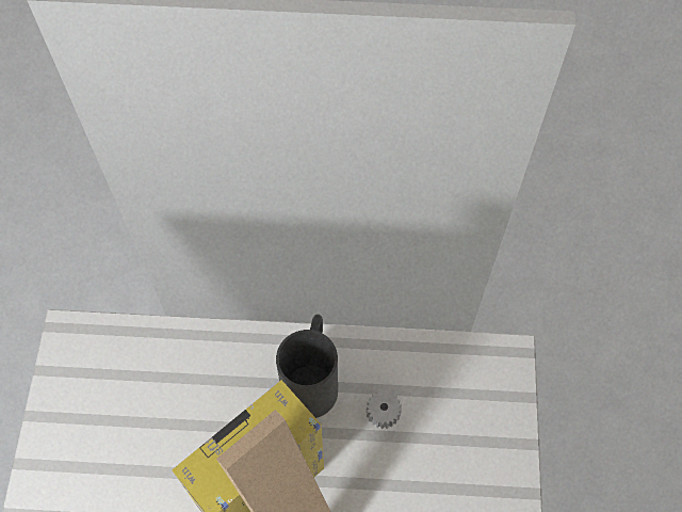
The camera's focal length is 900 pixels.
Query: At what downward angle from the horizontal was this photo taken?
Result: 63 degrees
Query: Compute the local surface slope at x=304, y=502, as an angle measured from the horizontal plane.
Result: 72 degrees
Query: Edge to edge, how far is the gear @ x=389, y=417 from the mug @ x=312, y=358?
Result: 3.7 centimeters
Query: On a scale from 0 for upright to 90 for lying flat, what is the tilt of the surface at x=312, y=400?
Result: 0 degrees
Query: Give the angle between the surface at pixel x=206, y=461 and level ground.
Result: 0 degrees
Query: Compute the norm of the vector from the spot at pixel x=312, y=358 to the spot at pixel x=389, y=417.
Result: 11.3 centimeters
